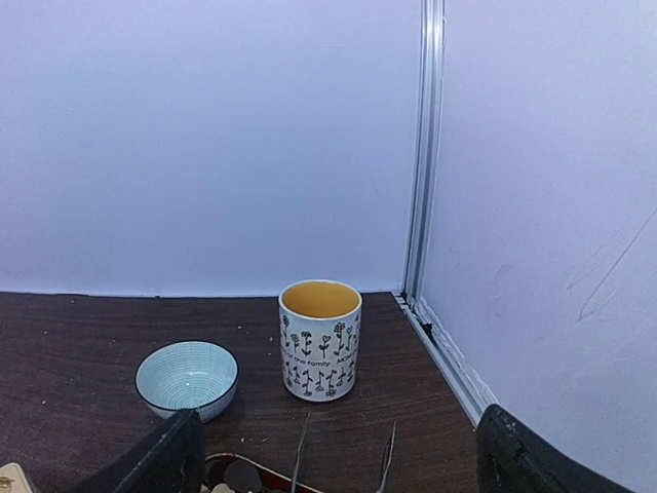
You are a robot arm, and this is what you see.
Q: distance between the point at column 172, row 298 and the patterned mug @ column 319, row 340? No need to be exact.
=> about 37 cm
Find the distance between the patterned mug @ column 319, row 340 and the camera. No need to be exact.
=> about 33 cm
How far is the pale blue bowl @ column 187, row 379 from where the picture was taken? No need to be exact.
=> about 36 cm
